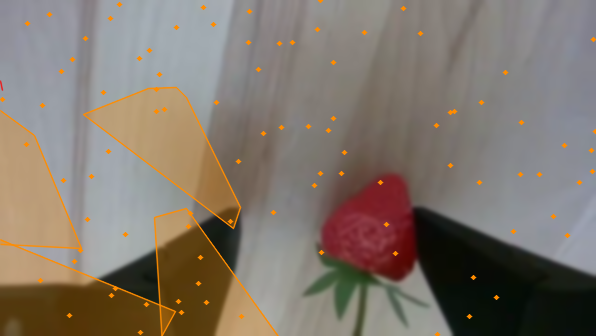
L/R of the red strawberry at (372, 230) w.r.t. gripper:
right
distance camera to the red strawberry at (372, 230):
90 mm
